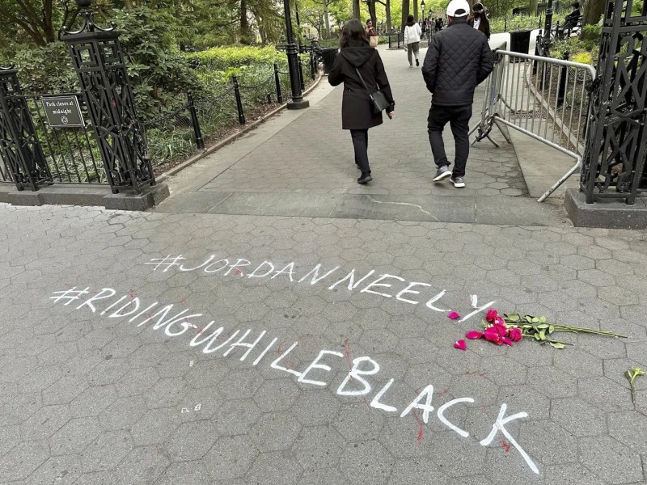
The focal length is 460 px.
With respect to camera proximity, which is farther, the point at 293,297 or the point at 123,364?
the point at 293,297

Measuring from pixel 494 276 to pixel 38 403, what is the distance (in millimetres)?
3384

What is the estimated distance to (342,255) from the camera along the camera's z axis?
4273 mm

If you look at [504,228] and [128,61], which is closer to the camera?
[504,228]

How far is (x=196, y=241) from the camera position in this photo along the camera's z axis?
4.83 meters

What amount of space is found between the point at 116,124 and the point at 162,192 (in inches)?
41.1

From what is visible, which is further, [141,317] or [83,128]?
[83,128]

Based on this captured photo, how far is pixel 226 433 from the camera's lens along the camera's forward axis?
2.52 meters

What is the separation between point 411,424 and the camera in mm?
2479

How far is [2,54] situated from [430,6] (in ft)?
229

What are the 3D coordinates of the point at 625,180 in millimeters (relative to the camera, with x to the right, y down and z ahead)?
(2776, -568, 4184)

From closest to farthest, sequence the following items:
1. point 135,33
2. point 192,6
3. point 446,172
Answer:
point 446,172 → point 135,33 → point 192,6

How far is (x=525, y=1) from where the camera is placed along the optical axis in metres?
53.6

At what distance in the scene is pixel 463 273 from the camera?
3820 millimetres

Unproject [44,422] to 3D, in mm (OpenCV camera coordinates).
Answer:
(-1657, 1067, 2699)

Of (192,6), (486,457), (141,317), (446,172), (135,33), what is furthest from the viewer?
(192,6)

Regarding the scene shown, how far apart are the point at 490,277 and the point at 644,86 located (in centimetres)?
208

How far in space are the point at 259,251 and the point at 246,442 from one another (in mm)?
2273

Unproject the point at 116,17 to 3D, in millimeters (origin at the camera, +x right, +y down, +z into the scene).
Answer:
(-3730, -4066, 8219)

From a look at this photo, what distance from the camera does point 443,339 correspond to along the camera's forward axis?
309 centimetres

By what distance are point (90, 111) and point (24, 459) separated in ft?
13.6

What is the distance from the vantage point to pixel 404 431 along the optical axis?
244 cm

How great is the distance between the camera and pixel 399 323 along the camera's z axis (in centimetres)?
328
